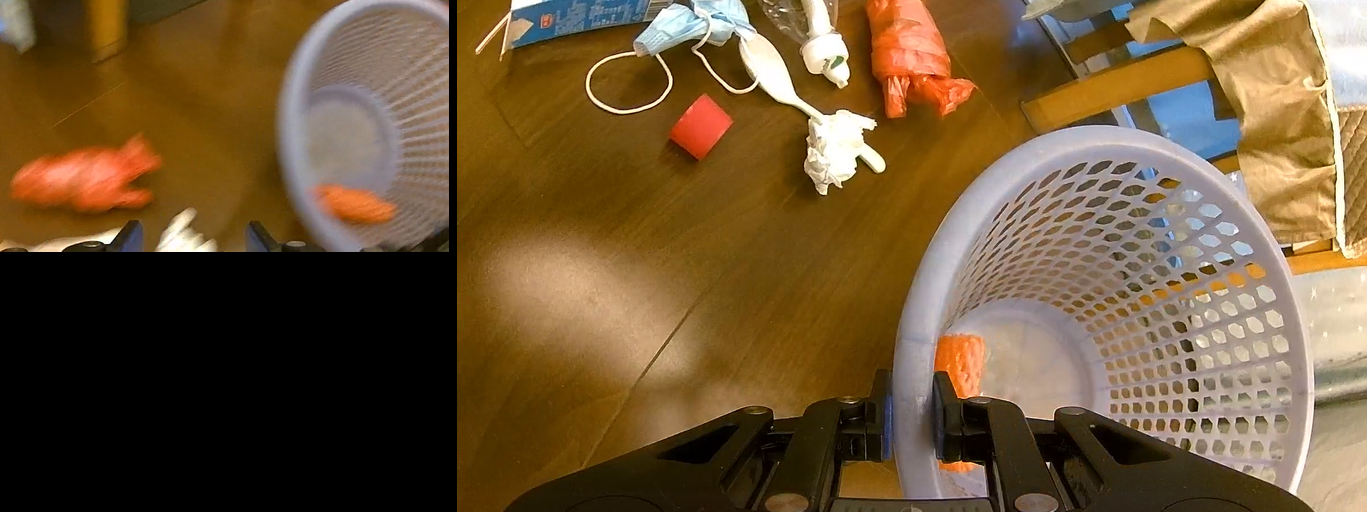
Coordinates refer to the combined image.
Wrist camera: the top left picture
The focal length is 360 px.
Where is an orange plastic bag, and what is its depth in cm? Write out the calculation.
Location: (84, 181)
Endpoints: (79, 148), (94, 212)
Apparent size = sqrt((94 - 79)^2 + (212 - 148)^2) = 66 px
Actual size ≈ 7.2 cm
Distance from the camera = focal length * actual size / apparent size = 360 * 7.2 / 66 = 39.3 cm
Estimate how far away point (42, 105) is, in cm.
49.2
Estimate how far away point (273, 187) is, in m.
0.45
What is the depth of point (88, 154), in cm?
38.2
